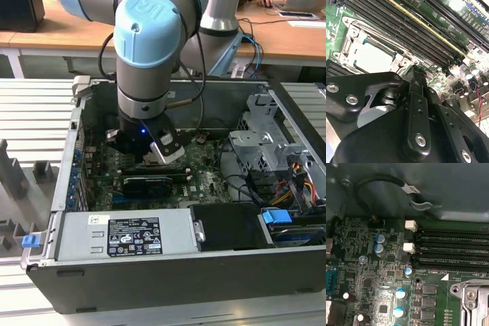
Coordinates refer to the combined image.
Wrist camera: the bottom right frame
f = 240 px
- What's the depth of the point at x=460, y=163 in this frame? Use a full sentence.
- In this image, the depth of the point at x=460, y=163 is roughly 15.2 centimeters.
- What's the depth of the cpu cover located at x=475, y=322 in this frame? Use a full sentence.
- In this image, the depth of the cpu cover located at x=475, y=322 is roughly 17.5 centimeters.
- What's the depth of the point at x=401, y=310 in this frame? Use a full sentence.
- In this image, the depth of the point at x=401, y=310 is roughly 18.4 centimeters.
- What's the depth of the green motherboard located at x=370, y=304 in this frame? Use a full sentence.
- In this image, the depth of the green motherboard located at x=370, y=304 is roughly 19.8 centimeters.
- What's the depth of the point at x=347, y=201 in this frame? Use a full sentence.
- In this image, the depth of the point at x=347, y=201 is roughly 20.0 centimeters.
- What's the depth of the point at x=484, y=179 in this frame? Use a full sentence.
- In this image, the depth of the point at x=484, y=179 is roughly 16.3 centimeters.
